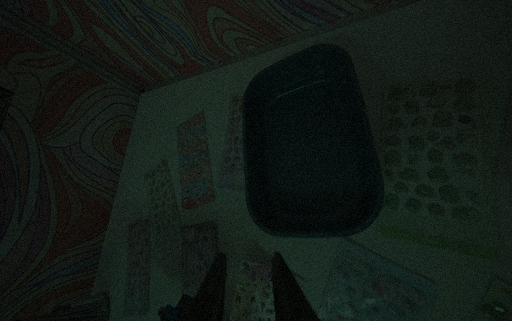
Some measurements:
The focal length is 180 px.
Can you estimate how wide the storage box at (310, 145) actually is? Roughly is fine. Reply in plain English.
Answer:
Measured across, the storage box at (310, 145) comes to 7in.
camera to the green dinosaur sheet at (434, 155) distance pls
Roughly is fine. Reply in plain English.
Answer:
The depth of the green dinosaur sheet at (434, 155) is 9in.
